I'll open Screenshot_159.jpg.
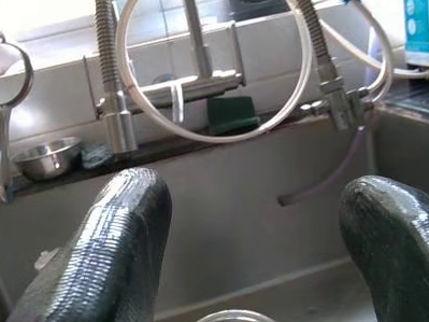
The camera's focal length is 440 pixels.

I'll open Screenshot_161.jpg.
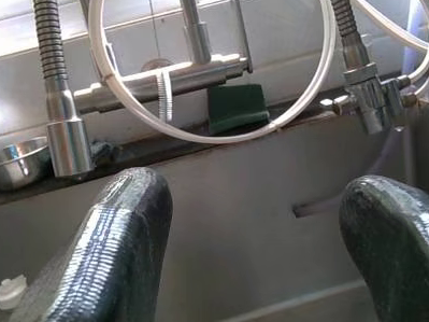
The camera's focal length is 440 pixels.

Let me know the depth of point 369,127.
329 mm

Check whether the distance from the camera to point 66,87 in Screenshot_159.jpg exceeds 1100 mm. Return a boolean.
False

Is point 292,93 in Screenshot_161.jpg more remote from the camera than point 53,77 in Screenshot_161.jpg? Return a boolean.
True

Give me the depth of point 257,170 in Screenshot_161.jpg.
464 mm

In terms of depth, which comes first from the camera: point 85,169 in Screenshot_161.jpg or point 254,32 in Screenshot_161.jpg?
Point 85,169 in Screenshot_161.jpg

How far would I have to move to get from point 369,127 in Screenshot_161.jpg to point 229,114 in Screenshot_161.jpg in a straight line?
172 mm

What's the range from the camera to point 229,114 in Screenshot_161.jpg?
464 mm

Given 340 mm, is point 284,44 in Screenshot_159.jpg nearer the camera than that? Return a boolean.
False

